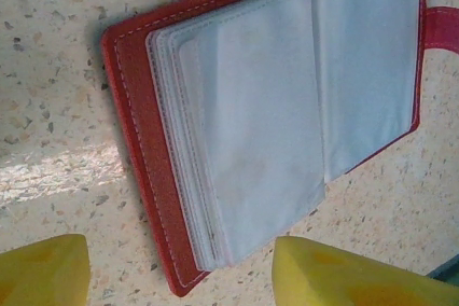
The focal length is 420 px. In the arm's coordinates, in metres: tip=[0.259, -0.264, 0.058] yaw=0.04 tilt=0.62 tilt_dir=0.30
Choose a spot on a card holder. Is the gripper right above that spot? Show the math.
Card holder: pixel (135, 114)
Going straight down, the gripper lands at: (94, 173)
Error right in the picture ≈ 0.012 m
Error up in the picture ≈ 0.020 m
Picture right, in the arm's axes = (cos(yaw), sin(yaw)) = (cos(0.04), sin(0.04)) = (0.999, 0.040)
Picture up, in the arm's axes = (-sin(yaw), cos(yaw)) = (-0.040, 0.999)
Move = error right * picture right + error up * picture up = 0.012 * (0.999, 0.040) + 0.020 * (-0.040, 0.999) = (0.011, 0.020) m
Target = tip + move = (0.259, -0.264) + (0.011, 0.020) = (0.270, -0.244) m
Distance to move = sqrt(0.011^2 + 0.020^2) = 0.023 m
Lined up (within 0.02 m)? 0.023 >= 0.02, so no
